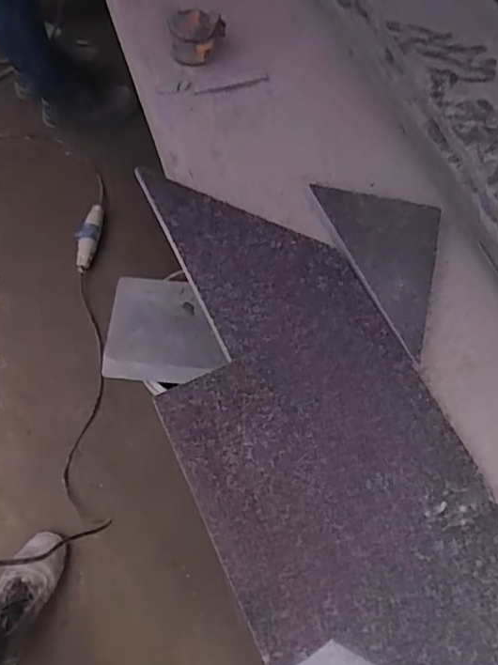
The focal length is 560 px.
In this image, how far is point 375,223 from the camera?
672mm

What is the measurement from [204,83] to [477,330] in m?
0.494

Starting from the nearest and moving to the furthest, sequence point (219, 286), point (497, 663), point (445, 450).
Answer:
1. point (497, 663)
2. point (445, 450)
3. point (219, 286)

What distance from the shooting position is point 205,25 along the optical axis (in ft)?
2.552

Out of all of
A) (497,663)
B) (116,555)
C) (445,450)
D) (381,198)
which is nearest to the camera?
(497,663)

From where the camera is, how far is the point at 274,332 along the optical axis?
0.598m

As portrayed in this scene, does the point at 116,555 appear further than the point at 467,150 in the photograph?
Yes

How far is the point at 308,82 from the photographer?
830 millimetres

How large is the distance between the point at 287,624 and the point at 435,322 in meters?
0.344

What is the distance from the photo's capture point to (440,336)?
0.610m

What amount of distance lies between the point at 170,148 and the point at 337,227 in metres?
0.265

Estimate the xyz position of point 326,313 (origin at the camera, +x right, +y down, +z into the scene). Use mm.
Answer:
(84, -20, 610)

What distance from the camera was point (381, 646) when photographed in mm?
463

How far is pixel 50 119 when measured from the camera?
1831 millimetres

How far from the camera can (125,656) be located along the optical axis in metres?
1.172

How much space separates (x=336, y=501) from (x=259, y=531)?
0.078m

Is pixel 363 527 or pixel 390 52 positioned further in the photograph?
pixel 390 52

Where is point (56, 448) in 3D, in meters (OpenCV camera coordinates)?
(-0.478, 0.289, 1.359)

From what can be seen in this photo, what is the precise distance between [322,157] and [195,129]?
0.184 metres

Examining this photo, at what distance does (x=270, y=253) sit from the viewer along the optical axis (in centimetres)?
63.9

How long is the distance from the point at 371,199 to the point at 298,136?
130 millimetres

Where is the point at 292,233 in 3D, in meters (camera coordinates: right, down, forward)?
(0.051, -0.114, 0.655)

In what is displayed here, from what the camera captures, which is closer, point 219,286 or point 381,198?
point 219,286
